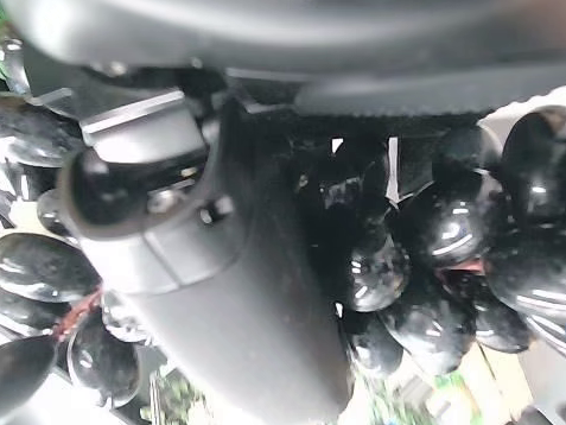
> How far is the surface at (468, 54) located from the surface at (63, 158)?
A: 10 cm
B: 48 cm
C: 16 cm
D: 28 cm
A
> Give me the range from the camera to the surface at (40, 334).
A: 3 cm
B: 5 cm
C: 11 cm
C
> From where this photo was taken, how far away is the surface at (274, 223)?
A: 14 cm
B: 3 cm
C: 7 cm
C
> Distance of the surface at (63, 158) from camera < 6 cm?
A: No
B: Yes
A
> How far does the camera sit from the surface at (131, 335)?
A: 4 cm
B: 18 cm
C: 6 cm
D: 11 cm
D
